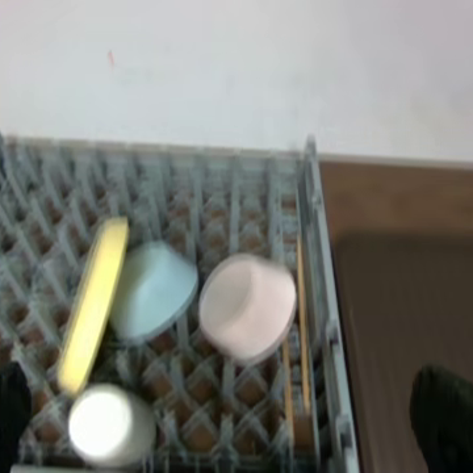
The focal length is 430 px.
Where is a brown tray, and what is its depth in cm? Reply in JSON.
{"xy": [452, 302], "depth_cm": 56.6}
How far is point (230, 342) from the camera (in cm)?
44.3
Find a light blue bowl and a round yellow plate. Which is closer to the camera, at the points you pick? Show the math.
Light blue bowl: at (157, 283), depth ≈ 44.9 cm
Round yellow plate: at (90, 314), depth ≈ 36.2 cm
Depths: 36.2 < 44.9
Closer to the camera: round yellow plate
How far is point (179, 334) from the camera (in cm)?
49.4
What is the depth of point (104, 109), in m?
0.710
